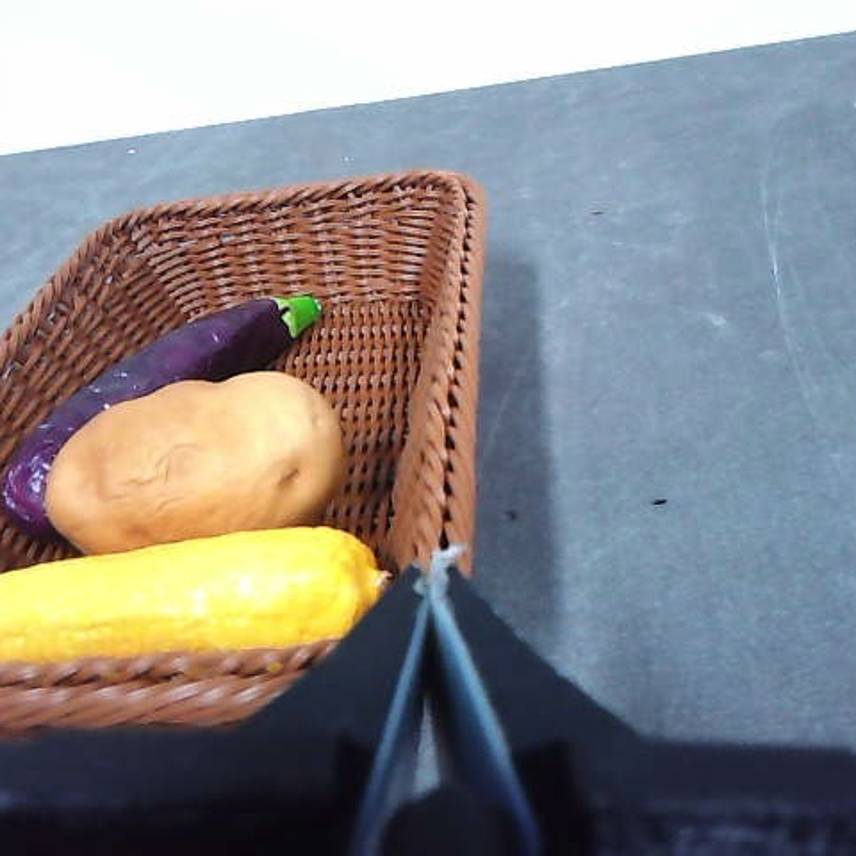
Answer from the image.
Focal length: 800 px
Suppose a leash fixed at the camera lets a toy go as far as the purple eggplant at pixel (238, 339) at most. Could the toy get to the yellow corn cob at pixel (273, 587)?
yes

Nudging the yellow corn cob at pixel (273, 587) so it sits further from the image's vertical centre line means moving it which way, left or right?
left

